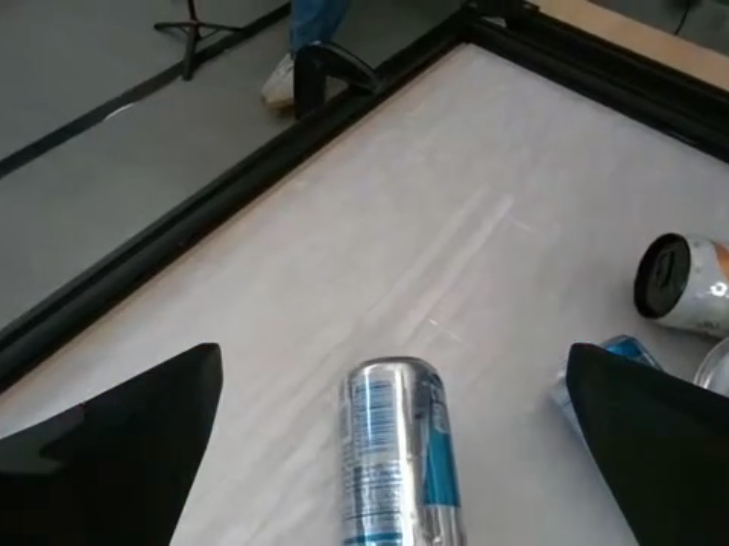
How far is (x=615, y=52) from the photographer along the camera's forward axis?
475 mm

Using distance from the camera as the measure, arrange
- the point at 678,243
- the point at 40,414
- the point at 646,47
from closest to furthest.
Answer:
1. the point at 40,414
2. the point at 678,243
3. the point at 646,47

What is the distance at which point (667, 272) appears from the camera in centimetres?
29.9

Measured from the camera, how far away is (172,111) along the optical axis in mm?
1609

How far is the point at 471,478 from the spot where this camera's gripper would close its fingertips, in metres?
0.169

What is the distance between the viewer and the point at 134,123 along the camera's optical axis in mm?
1561

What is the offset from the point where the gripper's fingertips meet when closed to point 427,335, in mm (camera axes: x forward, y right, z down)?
(186, 32, 18)

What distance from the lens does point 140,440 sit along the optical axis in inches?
2.82

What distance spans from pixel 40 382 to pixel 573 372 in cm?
26.6

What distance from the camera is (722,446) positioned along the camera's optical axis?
68 mm

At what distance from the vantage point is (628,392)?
0.087 metres

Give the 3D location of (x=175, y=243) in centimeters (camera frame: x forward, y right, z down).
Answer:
(30.4, -11.9, -1.9)

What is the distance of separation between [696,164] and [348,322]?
1.069 feet

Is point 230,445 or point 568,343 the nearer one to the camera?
point 230,445

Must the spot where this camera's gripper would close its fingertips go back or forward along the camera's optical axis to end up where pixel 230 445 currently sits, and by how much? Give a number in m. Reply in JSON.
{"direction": "forward", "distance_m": 0.135}

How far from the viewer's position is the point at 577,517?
24.2 cm

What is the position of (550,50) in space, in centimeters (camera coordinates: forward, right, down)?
(47.1, 17.5, -21.0)

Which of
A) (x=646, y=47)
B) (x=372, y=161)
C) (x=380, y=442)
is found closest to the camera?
(x=380, y=442)

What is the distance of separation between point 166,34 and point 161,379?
2.149 meters

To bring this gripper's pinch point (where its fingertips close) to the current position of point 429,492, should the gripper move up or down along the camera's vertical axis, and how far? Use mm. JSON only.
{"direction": "down", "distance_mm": 66}

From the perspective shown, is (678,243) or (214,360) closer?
(214,360)

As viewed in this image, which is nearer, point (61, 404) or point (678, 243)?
point (61, 404)

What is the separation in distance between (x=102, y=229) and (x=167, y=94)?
0.608 m

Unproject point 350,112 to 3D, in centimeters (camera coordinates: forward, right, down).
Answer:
(39.1, -1.2, -12.7)

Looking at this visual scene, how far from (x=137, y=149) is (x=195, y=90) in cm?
33.3

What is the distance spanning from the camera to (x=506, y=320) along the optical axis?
0.307m
